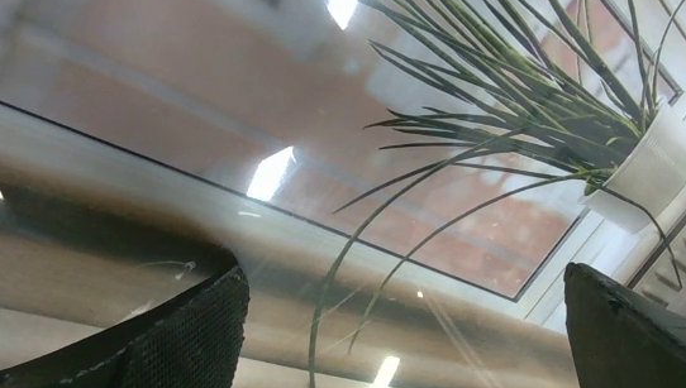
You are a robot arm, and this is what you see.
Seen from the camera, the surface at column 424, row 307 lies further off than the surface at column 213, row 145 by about 5.8 cm.
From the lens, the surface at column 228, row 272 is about 14.0 cm away.
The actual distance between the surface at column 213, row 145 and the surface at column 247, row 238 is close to 2.9 cm.
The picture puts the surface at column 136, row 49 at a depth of 11.8 cm.
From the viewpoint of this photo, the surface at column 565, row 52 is 15.9 cm away.
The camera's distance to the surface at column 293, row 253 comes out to 15.9 cm.
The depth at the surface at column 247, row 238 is 15.1 cm.
